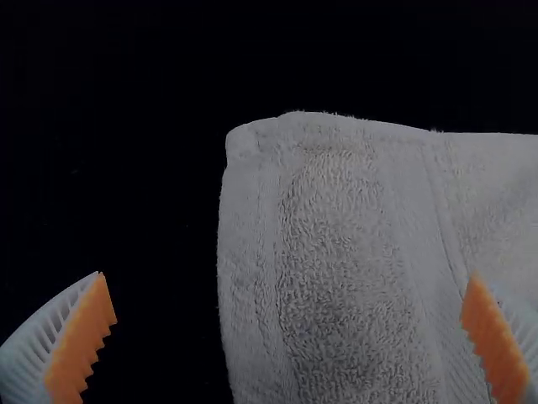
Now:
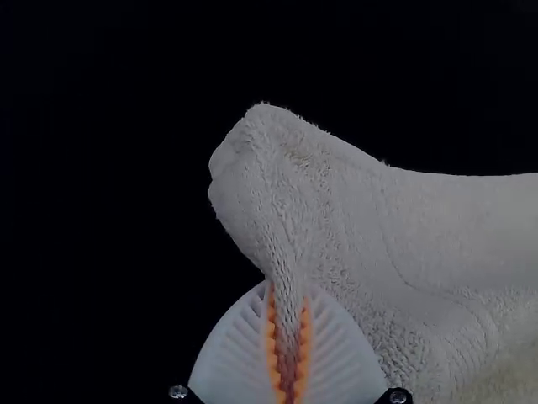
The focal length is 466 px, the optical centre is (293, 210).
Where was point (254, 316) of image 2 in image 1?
moved
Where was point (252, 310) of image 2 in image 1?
moved
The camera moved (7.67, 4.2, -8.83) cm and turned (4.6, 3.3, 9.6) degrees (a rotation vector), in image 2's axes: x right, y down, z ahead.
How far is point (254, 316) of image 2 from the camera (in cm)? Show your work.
Same point in image 1: it moved, so can't triangulate
Depth ≈ 11.3 cm
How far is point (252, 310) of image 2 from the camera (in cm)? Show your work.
Same point in image 1: it moved, so can't triangulate
Depth ≈ 11.5 cm
